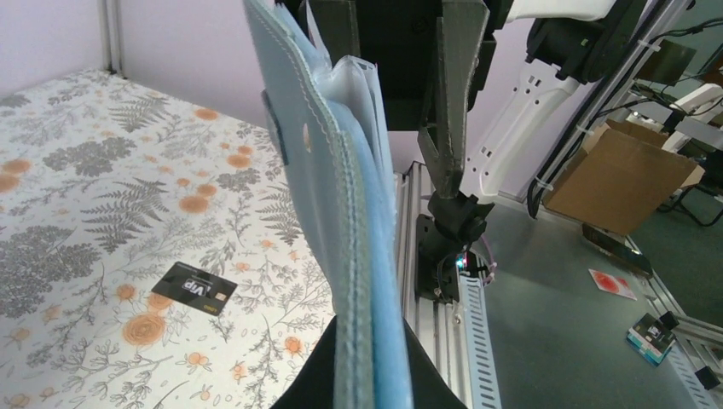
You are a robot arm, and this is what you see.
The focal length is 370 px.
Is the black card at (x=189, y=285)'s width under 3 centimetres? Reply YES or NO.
NO
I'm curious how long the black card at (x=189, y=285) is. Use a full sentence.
The length of the black card at (x=189, y=285) is about 8.5 centimetres.
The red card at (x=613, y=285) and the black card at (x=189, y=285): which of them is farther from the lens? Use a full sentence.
Looking at the red card at (x=613, y=285) and the black card at (x=189, y=285), the one further back is the red card.
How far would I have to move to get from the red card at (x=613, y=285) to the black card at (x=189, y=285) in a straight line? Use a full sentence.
The distance from the red card at (x=613, y=285) to the black card at (x=189, y=285) is 77.9 centimetres.
